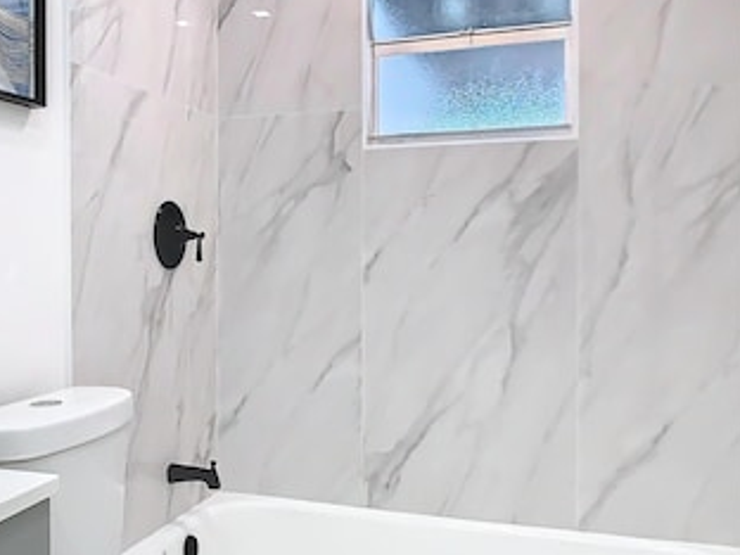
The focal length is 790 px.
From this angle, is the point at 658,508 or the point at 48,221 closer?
the point at 48,221

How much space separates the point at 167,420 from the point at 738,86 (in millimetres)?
1832

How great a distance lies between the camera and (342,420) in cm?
253

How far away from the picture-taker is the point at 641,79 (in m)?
2.34

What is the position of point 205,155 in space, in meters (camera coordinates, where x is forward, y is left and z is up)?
(2.51, 0.54, 0.39)

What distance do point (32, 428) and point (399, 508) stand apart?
1.43 metres

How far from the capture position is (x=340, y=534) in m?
2.43

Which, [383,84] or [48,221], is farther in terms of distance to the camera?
[383,84]

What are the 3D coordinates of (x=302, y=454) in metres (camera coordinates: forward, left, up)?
(2.55, 0.23, -0.57)

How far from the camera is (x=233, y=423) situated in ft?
8.52

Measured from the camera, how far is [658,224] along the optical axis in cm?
234

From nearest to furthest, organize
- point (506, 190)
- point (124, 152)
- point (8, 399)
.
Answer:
point (8, 399) → point (124, 152) → point (506, 190)

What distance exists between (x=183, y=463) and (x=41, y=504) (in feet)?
4.70

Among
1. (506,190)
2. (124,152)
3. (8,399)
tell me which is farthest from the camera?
(506,190)

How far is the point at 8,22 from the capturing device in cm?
156

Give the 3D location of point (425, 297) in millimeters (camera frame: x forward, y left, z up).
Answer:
(2464, -158, -61)

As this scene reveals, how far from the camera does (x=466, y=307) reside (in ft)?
8.02

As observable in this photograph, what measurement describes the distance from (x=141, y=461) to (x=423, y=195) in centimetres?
114

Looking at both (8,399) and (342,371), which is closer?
(8,399)

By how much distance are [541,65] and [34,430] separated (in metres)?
1.80

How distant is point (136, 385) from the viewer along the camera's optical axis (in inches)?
82.9

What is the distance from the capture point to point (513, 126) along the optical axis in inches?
95.9

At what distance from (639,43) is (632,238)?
542 mm
